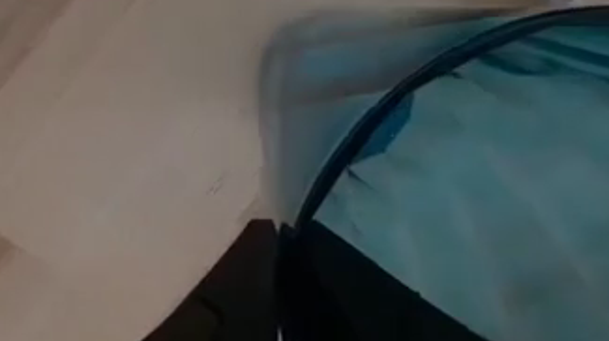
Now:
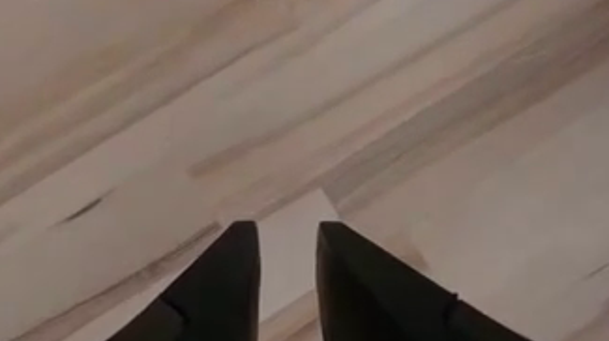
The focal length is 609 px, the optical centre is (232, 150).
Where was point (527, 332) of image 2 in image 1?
[162, 273]
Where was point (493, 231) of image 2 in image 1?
[73, 181]
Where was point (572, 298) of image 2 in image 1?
[200, 221]
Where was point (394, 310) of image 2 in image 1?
on the gripper
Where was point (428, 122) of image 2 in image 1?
out of view
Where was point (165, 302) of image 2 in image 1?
on the gripper
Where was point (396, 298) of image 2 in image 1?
on the gripper
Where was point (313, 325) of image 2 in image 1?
out of view
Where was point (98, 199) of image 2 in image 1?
out of view
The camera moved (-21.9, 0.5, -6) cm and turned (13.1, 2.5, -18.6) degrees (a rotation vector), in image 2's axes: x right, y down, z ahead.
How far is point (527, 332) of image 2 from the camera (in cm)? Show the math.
In image 1: (162, 273)
Lens distortion: small
Corrected for the turn = (162, 273) rotated by (-13.1, -2.5, 18.6) degrees = (67, 390)
Parallax in x = 67 - 527 = -460 px
Pixels from centre = 67 - 232 = -165 px
Depth = (focal length · move right - pixels from centre · move ahead) / parallax = (609 · (-21.9) - (-165) · (-6)) / (-460) = (-13337.1 - 990) / (-460) = -14327.1 / (-460) = 31.1 cm
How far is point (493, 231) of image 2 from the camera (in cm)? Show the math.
In image 1: (73, 181)
Lens distortion: small
Corrected for the turn = (73, 181) rotated by (-13.1, -2.5, 18.6) degrees = (15, 263)
Parallax in x = 15 - 493 = -478 px
Pixels from centre = 15 - 232 = -217 px
Depth = (focal length · move right - pixels from centre · move ahead) / parallax = (609 · (-21.9) - (-217) · (-6)) / (-478) = (-13337.1 - 1302) / (-478) = -14639.1 / (-478) = 30.6 cm
